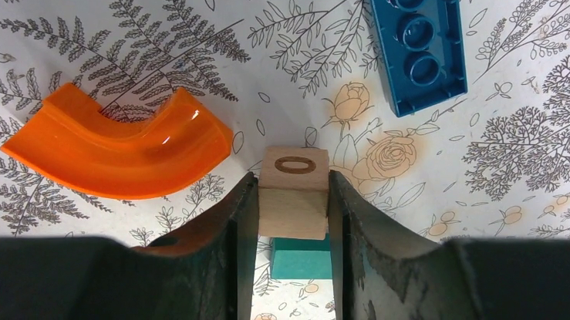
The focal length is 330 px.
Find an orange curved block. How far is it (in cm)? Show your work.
Position in the image: (116, 160)
Edge pixels: (11, 137), (230, 147)
Apparent span = √((230 − 11)² + (147 − 137)²) = 219 px
True span ≈ 8.8 cm
Depth = focal length × true span / apparent span = 330 × 8.8 / 219 = 13.3 cm
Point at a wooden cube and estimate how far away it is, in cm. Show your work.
Position in the image: (293, 180)
Edge pixels: (291, 237), (295, 147)
Apparent span = √((295 − 291)² + (237 − 147)²) = 90 px
True span ≈ 4.1 cm
Depth = focal length × true span / apparent span = 330 × 4.1 / 90 = 15.0 cm
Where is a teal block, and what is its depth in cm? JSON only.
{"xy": [300, 254], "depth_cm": 18.4}
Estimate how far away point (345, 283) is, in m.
0.094
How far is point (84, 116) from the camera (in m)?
0.132
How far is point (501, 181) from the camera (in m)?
0.188
